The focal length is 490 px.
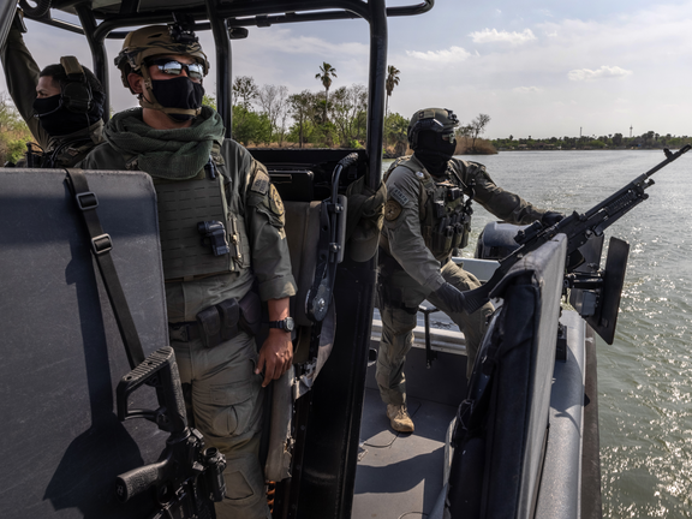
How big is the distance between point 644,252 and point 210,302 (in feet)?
41.3

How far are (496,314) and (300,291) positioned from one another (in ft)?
2.42

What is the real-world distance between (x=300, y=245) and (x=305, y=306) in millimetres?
260

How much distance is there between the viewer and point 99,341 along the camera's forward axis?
93 centimetres

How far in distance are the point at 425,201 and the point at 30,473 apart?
8.21ft

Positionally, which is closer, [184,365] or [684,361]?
[184,365]

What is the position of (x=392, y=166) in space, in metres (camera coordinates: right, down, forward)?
(0.29, -0.58, 3.09)

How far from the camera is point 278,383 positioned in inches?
65.4

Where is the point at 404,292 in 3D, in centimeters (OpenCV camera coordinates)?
(35, 20, 296)

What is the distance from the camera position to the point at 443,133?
9.61 ft

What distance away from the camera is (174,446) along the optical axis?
1.08 metres

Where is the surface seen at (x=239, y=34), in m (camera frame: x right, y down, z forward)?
(-0.50, -1.06, 2.33)

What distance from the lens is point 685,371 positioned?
19.2ft

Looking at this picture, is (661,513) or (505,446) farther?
(661,513)

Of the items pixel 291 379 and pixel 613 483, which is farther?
pixel 613 483

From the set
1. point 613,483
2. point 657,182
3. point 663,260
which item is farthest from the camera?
point 657,182

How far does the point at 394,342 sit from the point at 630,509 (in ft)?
7.57

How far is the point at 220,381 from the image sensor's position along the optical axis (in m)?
1.55

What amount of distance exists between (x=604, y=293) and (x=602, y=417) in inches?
103

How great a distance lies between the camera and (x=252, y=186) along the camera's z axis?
163cm

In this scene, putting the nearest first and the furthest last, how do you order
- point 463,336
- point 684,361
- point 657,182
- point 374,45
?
point 374,45 < point 463,336 < point 684,361 < point 657,182

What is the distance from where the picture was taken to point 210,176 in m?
1.51

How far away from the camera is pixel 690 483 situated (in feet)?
12.5
